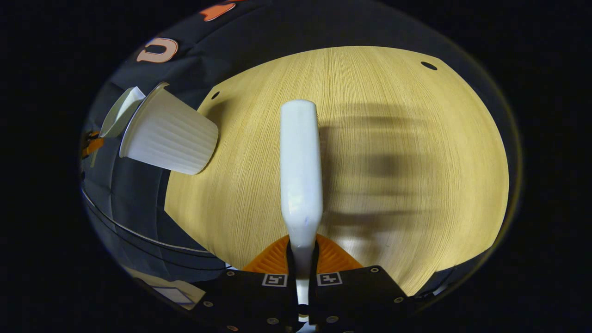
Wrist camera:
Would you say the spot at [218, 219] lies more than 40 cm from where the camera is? No.
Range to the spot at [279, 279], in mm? 62
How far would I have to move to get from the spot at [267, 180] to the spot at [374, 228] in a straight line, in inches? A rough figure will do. 7
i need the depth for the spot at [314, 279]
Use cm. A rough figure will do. 7
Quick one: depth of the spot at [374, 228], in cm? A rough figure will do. 15
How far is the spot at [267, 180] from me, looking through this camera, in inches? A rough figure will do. 9
